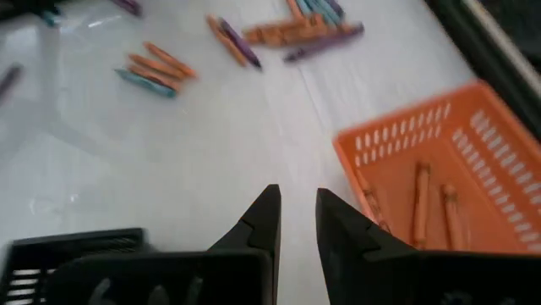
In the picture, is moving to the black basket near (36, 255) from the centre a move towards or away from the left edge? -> towards
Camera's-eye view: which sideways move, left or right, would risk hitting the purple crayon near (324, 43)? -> right
